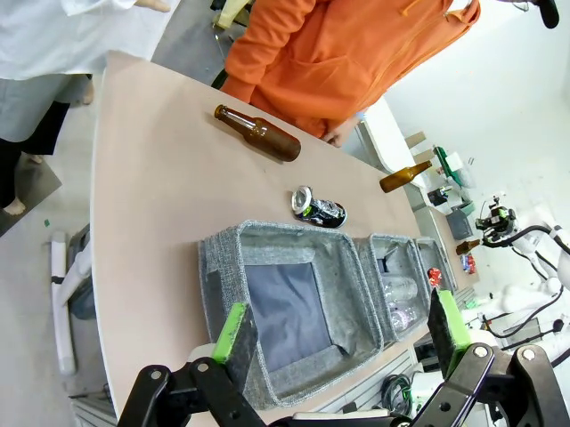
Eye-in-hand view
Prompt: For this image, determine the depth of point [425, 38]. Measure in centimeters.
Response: 67.5 centimetres

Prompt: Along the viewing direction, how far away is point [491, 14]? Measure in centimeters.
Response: 230.7 centimetres

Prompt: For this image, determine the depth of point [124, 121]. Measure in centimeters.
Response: 40.9 centimetres

